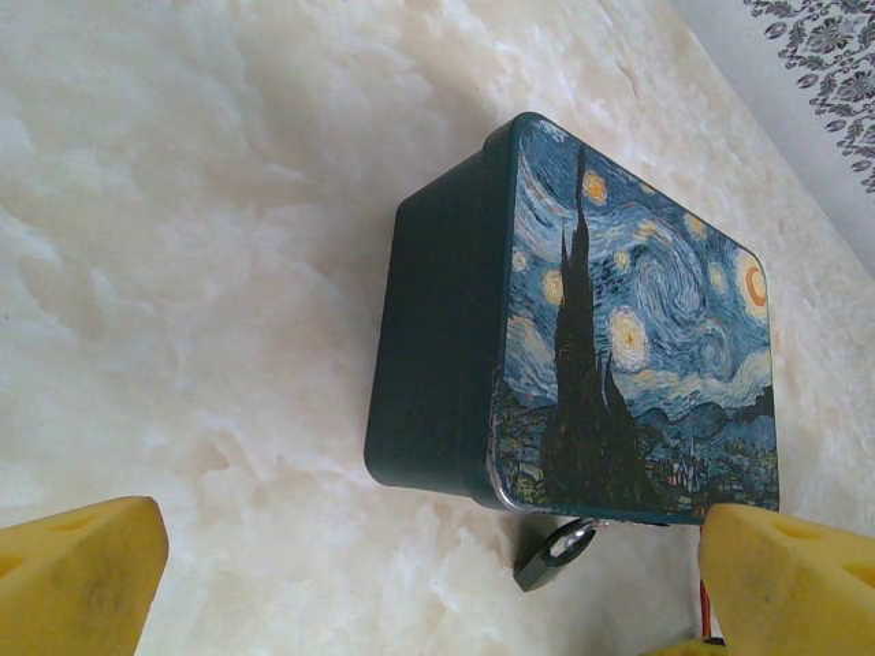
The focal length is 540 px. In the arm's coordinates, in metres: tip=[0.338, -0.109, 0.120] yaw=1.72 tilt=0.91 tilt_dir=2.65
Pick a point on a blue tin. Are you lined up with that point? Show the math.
Blue tin: pixel (629, 328)
Spot straight below the gripper: (233, 494)
Error right in the picture ~ 0.109 m
Error up in the picture ~ 0.057 m
Picture right, in the arm's axes = (cos(yaw), sin(yaw)) = (cos(1.72), sin(1.72)) = (-0.149, 0.989)
Picture up, in the arm's axes = (-sin(yaw), cos(yaw)) = (-0.989, -0.149)
Move = error right * picture right + error up * picture up = 0.109 * (-0.149, 0.989) + 0.057 * (-0.989, -0.149) = (-0.073, 0.099) m
Target = tip + move = (0.338, -0.109) + (-0.073, 0.099) = (0.265, -0.010) m
Distance to move = sqrt((-0.073)**2 + 0.099**2) = 0.123 m
Lined up (within 0.02 m)? 0.123 >= 0.02, so no
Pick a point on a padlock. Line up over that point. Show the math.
Padlock: pixel (554, 555)
Spot straight below the gripper: (233, 494)
Error right in the picture ~ 0.121 m
Error up in the picture ~ -0.026 m
Picture right, in the arm's axes = (cos(yaw), sin(yaw)) = (cos(1.72), sin(1.72)) = (-0.149, 0.989)
Picture up, in the arm's axes = (-sin(yaw), cos(yaw)) = (-0.989, -0.149)
Move = error right * picture right + error up * picture up = 0.121 * (-0.149, 0.989) + (-0.026) * (-0.989, -0.149) = (0.008, 0.124) m
Target = tip + move = (0.338, -0.109) + (0.008, 0.124) = (0.346, 0.015) m
Distance to move = sqrt(0.008**2 + 0.124**2) = 0.124 m
Already lined up (within 0.02 m)? 0.124 >= 0.02, so no
